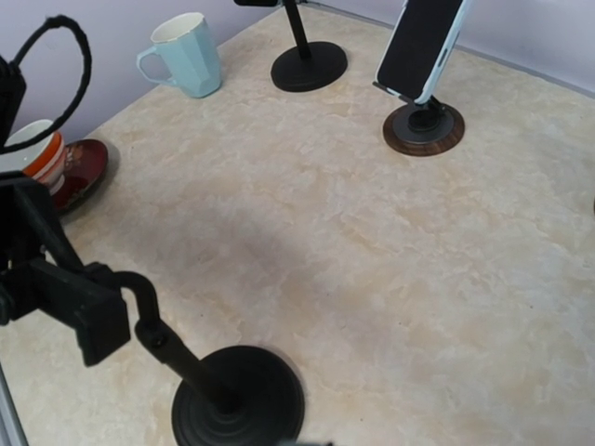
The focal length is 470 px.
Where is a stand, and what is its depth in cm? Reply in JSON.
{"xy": [429, 129], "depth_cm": 51.5}
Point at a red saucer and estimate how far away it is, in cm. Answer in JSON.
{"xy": [85, 167], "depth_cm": 65.8}
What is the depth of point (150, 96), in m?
0.759
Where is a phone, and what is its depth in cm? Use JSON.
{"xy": [426, 32], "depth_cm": 44.7}
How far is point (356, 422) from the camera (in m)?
0.346
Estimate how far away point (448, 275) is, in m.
0.407
